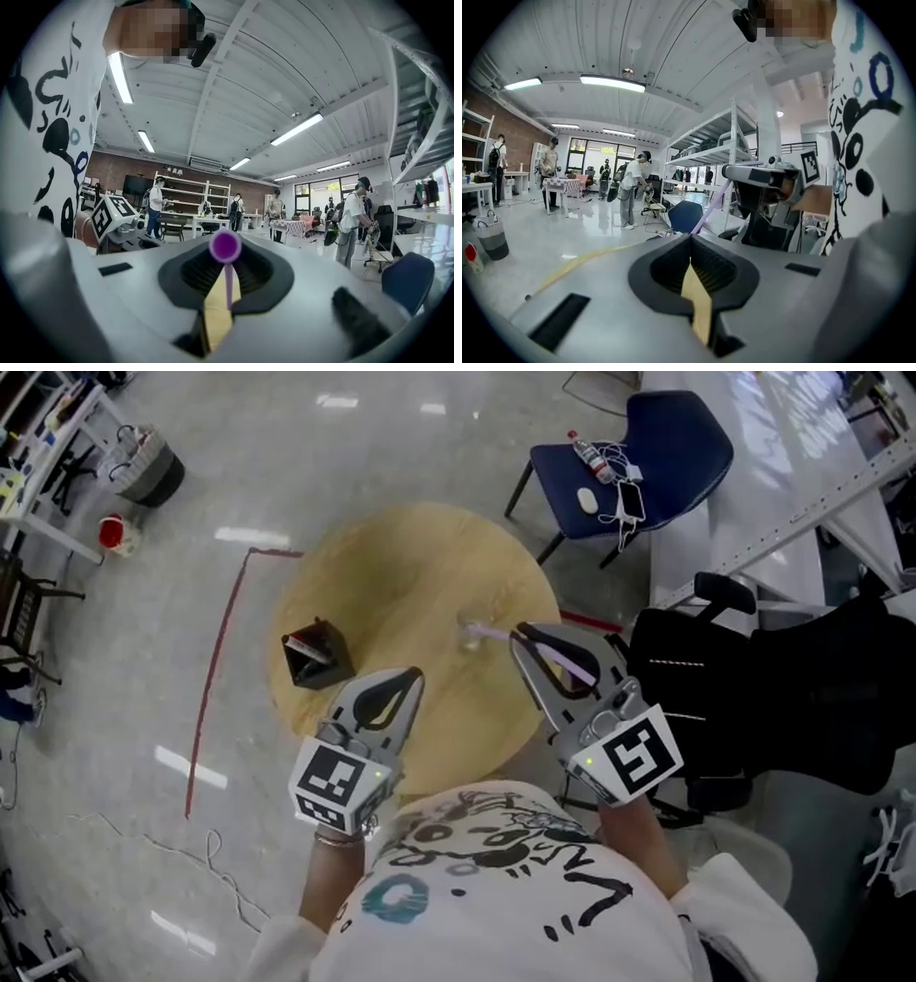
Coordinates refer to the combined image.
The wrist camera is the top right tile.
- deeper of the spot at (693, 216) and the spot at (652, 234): the spot at (652, 234)
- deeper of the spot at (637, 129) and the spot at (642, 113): the spot at (637, 129)
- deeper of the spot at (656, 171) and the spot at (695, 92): the spot at (656, 171)
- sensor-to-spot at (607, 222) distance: 2.06 m
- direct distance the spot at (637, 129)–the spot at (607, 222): 3.25 m
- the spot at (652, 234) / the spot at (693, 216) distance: 1.30 m
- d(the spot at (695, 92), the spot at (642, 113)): 1.85 m
